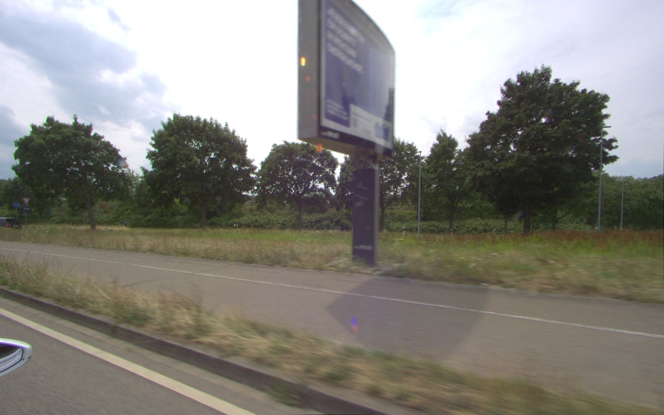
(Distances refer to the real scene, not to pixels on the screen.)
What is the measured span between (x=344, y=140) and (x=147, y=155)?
34.5 m

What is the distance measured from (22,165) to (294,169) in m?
27.3

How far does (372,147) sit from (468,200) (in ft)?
161

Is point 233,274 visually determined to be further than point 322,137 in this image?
Yes

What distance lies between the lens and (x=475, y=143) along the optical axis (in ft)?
106

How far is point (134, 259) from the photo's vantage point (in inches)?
393

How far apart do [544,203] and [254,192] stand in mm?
31082

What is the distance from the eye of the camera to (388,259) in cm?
894

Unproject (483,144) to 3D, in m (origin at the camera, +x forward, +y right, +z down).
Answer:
(30.85, 13.71, -6.11)

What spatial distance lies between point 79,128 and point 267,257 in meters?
35.9

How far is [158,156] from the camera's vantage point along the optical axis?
35.4 metres

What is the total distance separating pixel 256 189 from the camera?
38.0m

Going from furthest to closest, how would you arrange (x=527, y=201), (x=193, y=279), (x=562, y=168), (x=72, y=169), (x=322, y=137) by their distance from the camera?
(x=72, y=169) → (x=527, y=201) → (x=562, y=168) → (x=193, y=279) → (x=322, y=137)

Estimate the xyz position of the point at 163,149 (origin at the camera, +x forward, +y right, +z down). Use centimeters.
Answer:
(3426, -1703, -623)

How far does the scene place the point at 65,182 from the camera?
125 ft

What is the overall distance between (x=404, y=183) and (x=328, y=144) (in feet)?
124

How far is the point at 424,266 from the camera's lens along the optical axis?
7.09m

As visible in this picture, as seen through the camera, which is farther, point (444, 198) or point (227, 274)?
point (444, 198)

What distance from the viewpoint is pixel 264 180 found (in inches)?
1500

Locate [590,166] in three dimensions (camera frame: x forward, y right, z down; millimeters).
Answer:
(29853, 22717, -4020)

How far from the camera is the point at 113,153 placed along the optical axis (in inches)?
1397

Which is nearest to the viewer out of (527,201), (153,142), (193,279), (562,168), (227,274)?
(193,279)

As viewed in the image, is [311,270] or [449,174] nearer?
[311,270]
